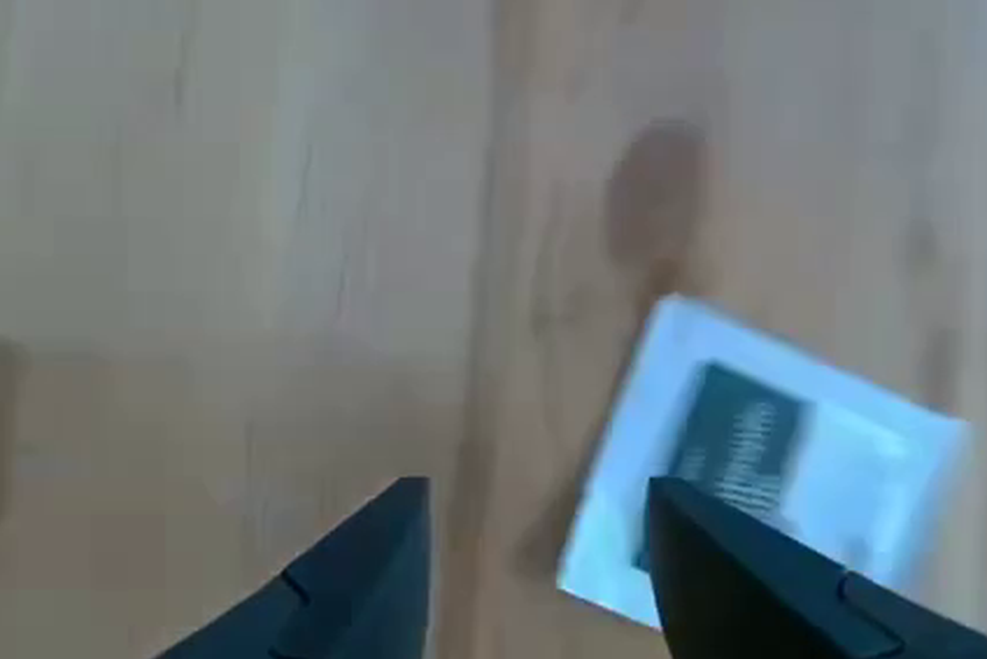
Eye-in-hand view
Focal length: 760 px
How far is it from the fingertips to the white antiseptic towelette packet? No need to be exact.
43 mm
